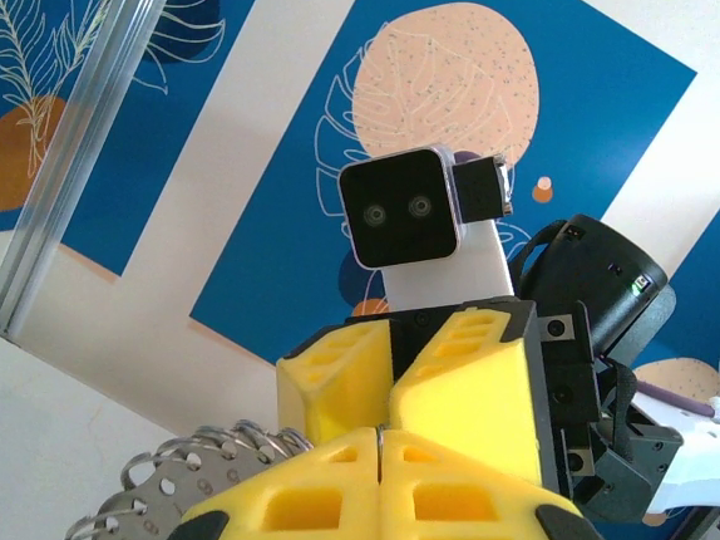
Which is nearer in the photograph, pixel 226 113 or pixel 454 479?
pixel 454 479

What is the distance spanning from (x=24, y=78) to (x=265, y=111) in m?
0.27

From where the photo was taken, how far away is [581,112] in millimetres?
617

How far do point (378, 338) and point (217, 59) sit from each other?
602mm

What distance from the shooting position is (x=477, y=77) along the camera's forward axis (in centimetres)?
62.1

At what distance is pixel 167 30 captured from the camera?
2.114 ft

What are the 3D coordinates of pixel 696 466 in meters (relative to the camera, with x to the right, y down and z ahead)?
(0.195, 0.114, 0.276)

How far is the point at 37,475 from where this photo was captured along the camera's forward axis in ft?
1.68

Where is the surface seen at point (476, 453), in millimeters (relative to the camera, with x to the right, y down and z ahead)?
(25, 40, 105)

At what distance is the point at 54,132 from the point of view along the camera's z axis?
64.1cm

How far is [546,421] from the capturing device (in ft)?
0.41

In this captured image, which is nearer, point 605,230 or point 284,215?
point 605,230

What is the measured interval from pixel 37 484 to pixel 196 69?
51.3 centimetres

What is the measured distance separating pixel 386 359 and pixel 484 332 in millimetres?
39

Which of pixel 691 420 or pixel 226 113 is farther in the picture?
pixel 226 113

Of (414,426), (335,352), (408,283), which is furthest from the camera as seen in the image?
(408,283)

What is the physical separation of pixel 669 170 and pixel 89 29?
74.4 centimetres

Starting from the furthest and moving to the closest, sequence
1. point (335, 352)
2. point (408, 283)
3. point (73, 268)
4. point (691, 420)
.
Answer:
point (73, 268) → point (691, 420) → point (408, 283) → point (335, 352)

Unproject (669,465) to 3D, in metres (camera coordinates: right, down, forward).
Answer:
(0.169, 0.107, 0.261)

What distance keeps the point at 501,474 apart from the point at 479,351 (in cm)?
4.8

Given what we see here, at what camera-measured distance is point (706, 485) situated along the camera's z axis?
0.928 ft

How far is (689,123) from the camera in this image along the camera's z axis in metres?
0.61

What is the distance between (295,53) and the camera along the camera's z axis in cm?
63.5
